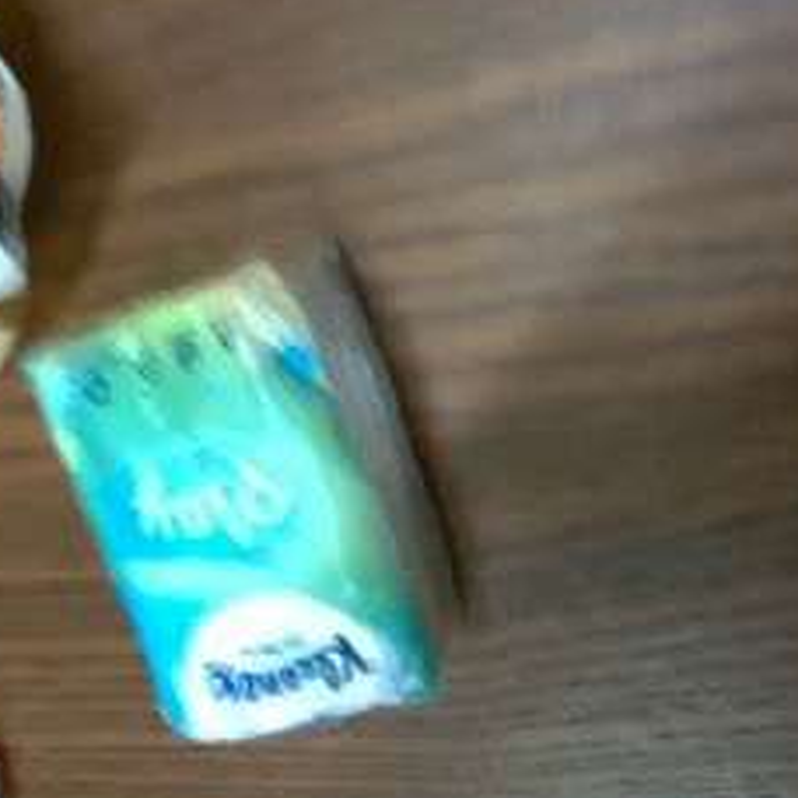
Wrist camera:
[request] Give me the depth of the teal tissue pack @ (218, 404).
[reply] 17.4 cm
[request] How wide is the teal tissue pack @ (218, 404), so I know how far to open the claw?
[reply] 5.3 cm
